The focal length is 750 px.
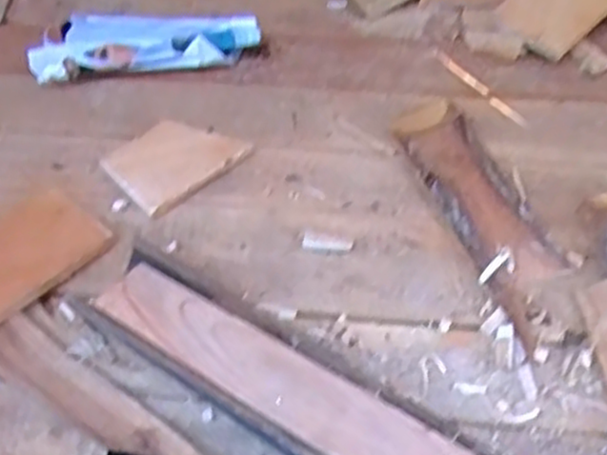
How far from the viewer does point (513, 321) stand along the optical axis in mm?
685

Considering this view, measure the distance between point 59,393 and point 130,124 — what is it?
1.116ft

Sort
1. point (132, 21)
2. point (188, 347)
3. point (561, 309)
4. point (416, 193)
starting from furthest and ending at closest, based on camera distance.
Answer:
point (132, 21) > point (416, 193) > point (561, 309) > point (188, 347)

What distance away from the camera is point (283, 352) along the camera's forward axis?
2.041 feet

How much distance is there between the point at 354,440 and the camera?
562 millimetres

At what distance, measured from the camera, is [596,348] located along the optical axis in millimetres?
673

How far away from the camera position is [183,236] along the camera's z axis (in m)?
0.748

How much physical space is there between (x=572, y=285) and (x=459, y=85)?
29.0 cm

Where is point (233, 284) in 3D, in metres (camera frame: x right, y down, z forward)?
(-0.066, 0.054, 0.709)

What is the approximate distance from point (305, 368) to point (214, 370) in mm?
74

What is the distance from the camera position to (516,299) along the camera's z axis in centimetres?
69.6

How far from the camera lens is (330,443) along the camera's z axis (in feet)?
1.837

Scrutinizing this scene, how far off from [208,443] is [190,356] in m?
0.075

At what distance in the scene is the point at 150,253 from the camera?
679 mm

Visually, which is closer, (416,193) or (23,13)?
(416,193)

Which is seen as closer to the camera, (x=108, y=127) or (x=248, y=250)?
(x=248, y=250)

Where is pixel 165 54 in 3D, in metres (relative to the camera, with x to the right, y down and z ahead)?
(-0.162, -0.203, 0.880)

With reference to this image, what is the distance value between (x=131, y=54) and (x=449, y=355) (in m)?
0.497

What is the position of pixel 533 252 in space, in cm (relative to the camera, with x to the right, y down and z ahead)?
(21.1, 2.4, 72.3)

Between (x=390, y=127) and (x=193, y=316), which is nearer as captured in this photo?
(x=193, y=316)

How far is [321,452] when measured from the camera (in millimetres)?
556

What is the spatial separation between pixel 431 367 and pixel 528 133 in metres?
0.321

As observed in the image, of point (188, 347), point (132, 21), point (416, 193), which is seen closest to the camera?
point (188, 347)
